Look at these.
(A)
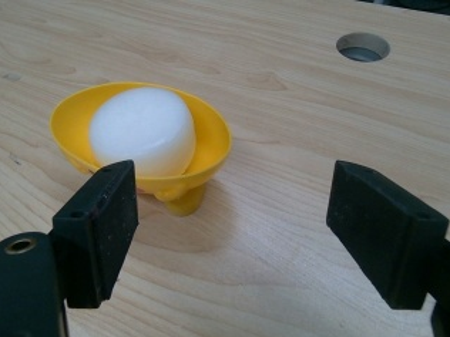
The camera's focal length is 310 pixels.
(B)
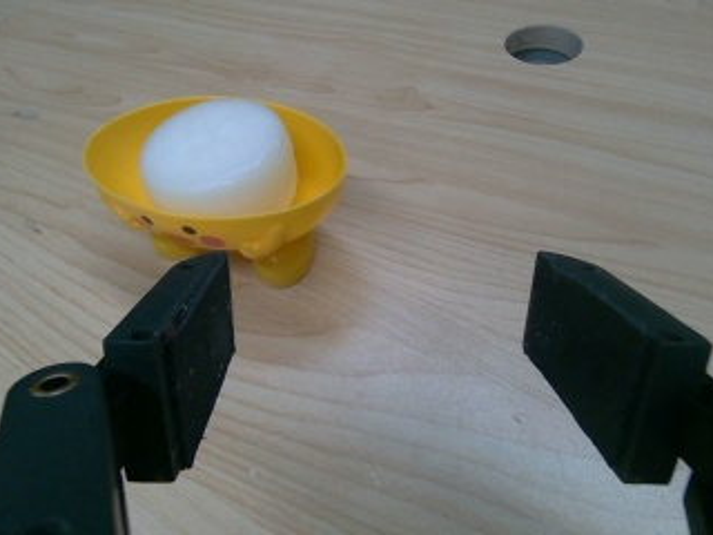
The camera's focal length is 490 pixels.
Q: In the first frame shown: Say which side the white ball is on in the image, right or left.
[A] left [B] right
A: A
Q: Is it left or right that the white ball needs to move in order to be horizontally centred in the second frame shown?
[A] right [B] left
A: A
